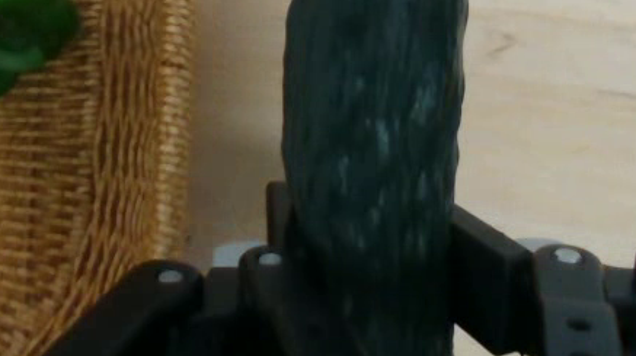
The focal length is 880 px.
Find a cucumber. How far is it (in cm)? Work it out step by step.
Pixel: (379, 7)
Endpoints: (284, 66), (461, 75)
Size in the image = √((461 − 284)² + (75 − 66)²) = 177 px
Actual size ≈ 3.1 cm
Distance = focal length × actual size / size in the image = 880 × 3.1 / 177 = 15.4 cm
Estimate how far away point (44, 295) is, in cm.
31.9
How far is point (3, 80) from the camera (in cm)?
31.0
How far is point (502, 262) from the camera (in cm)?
14.9
